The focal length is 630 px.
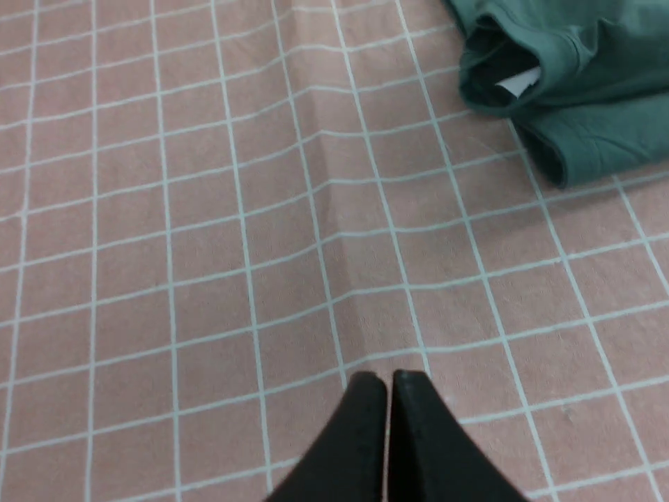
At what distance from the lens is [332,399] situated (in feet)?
1.111

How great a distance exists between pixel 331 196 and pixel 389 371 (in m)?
0.122

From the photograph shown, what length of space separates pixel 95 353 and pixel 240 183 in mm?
137

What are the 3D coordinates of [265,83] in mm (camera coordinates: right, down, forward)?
(-49, -121, 459)

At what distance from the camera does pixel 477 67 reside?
15.76 inches

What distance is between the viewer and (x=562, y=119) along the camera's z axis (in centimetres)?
36.4

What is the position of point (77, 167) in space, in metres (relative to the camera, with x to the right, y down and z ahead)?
(-0.177, -0.058, 0.451)

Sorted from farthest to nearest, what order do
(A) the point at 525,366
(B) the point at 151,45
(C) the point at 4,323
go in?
(B) the point at 151,45
(C) the point at 4,323
(A) the point at 525,366

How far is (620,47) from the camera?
0.348 m

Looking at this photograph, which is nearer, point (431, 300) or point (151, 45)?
point (431, 300)

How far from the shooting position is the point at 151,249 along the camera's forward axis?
40.9 centimetres

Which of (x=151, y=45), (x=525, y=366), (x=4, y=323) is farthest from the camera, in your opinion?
(x=151, y=45)

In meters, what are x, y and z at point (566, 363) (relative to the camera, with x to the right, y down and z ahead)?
(0.122, 0.059, 0.324)

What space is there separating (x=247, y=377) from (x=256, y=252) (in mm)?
80

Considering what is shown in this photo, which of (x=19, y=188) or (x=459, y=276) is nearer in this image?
(x=459, y=276)

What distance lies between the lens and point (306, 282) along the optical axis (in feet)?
1.234

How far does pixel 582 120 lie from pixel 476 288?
0.115 meters

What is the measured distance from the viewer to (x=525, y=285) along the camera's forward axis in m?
0.349

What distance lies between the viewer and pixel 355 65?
1.479ft

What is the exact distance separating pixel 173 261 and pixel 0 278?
11.2 centimetres

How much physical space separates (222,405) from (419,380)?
0.263 meters

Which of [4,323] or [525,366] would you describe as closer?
[525,366]

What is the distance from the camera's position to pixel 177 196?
0.426m
